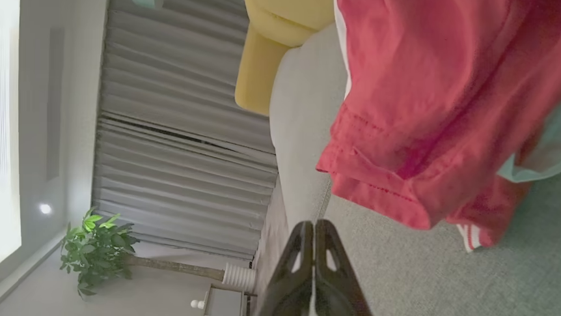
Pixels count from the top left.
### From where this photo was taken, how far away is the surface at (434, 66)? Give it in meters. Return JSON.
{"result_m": 0.13}

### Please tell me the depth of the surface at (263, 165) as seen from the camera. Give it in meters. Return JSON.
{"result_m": 3.87}

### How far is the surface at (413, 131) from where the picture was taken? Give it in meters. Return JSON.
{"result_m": 0.13}

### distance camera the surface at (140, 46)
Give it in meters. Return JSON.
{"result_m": 3.54}

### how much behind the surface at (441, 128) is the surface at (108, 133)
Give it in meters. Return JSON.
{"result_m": 3.60}

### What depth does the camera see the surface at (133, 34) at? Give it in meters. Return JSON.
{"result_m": 3.51}

